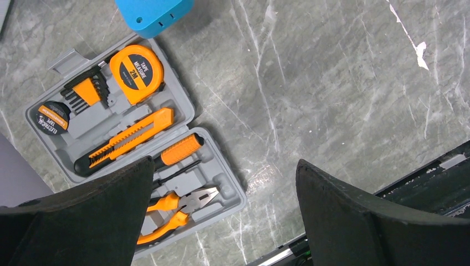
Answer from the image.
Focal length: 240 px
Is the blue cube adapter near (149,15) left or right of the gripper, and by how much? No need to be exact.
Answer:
Something like 7 cm left.
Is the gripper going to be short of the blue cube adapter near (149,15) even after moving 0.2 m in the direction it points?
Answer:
No
